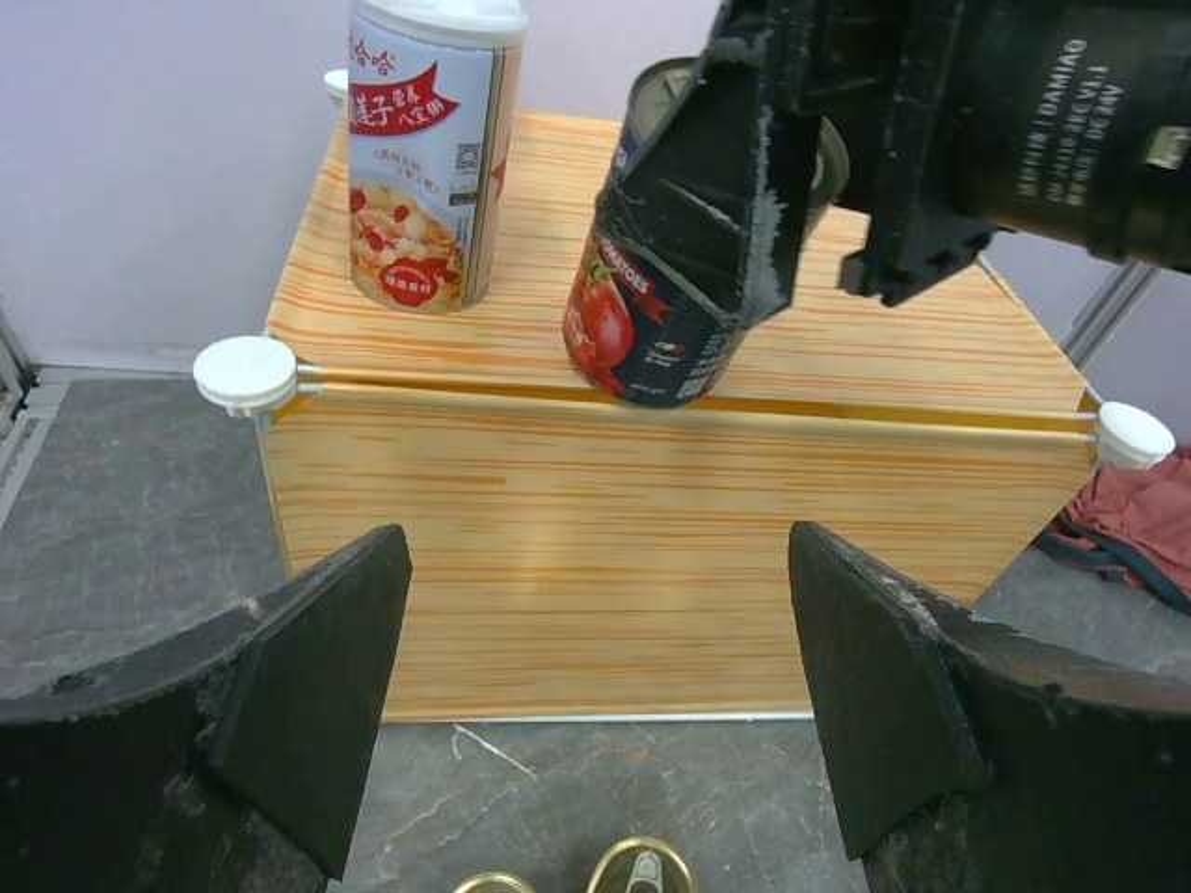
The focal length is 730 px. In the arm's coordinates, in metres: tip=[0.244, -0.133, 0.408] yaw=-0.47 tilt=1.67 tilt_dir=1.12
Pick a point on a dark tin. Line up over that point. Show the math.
Dark tin: pixel (639, 335)
Spot straight below the gripper: below the picture
Offset right in the picture ~ 0.019 m
Offset up in the picture ~ 0.119 m
Picture right, in the arm's axes = (cos(yaw), sin(yaw)) = (cos(-0.47), sin(-0.47)) = (0.892, -0.453)
Picture up, in the arm's axes = (-sin(yaw), cos(yaw)) = (0.453, 0.892)
Move = offset right * picture right + offset up * picture up = 0.019 * (0.892, -0.453) + 0.119 * (0.453, 0.892) = (0.071, 0.098) m
Target = tip + move = (0.244, -0.133) + (0.071, 0.098) = (0.315, -0.035) m
Distance to move = sqrt(0.071**2 + 0.098**2) = 0.121 m
Lined up already (within 0.02 m)? 0.121 >= 0.02, so no
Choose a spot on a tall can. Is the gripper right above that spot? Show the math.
Tall can: pixel (436, 66)
Spot straight below the gripper: below the picture
Offset right in the picture ~ -0.062 m
Offset up in the picture ~ 0.184 m
Picture right, in the arm's axes = (cos(yaw), sin(yaw)) = (cos(-0.47), sin(-0.47)) = (0.892, -0.453)
Picture up, in the arm's axes = (-sin(yaw), cos(yaw)) = (0.453, 0.892)
Move = offset right * picture right + offset up * picture up = -0.062 * (0.892, -0.453) + 0.184 * (0.453, 0.892) = (0.028, 0.192) m
Target = tip + move = (0.244, -0.133) + (0.028, 0.192) = (0.272, 0.059) m
Distance to move = sqrt(0.028**2 + 0.192**2) = 0.194 m
Lined up (within 0.02 m)? 0.194 >= 0.02, so no
